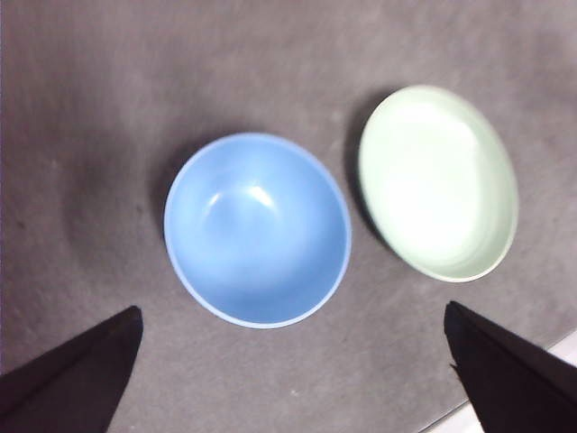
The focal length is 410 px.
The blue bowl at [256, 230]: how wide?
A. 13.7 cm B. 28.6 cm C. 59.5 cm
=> A. 13.7 cm
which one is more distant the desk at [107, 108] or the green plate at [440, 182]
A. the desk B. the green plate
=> B. the green plate
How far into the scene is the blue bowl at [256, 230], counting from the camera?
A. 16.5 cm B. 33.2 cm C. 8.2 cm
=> B. 33.2 cm
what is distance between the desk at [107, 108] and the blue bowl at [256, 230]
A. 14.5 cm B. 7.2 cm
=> A. 14.5 cm
